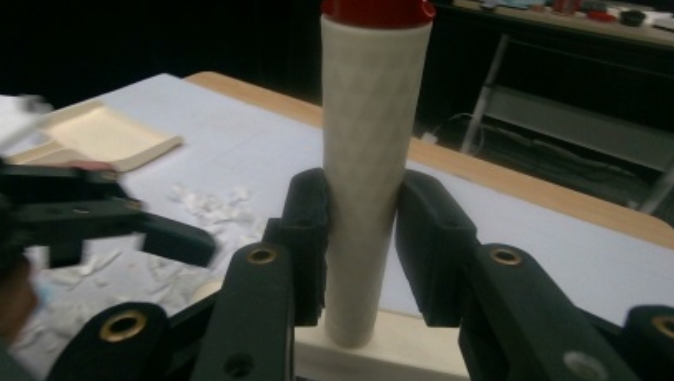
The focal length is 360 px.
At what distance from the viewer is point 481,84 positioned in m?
1.561

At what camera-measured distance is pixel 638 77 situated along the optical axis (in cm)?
123.3

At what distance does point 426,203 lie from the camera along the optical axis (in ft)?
0.282

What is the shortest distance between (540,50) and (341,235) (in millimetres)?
1570

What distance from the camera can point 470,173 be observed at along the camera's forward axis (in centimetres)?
48.6

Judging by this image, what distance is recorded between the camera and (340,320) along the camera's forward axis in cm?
14.2

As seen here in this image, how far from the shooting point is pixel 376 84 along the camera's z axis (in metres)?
0.077

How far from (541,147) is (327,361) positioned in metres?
1.668

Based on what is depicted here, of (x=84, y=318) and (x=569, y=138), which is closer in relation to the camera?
(x=84, y=318)

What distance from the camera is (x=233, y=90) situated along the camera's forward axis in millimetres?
630

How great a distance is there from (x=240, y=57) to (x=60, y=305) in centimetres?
135.0

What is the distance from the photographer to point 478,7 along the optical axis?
1004 mm

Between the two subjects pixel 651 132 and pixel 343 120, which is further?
pixel 651 132

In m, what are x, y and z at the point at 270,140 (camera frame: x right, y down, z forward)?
(-0.091, -0.068, 0.490)

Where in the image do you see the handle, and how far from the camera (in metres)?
(368, 172), 0.090 metres

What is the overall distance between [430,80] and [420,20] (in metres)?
1.758

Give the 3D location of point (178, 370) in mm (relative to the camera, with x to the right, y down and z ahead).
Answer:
(-28, 32, 63)

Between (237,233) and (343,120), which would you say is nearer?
(343,120)
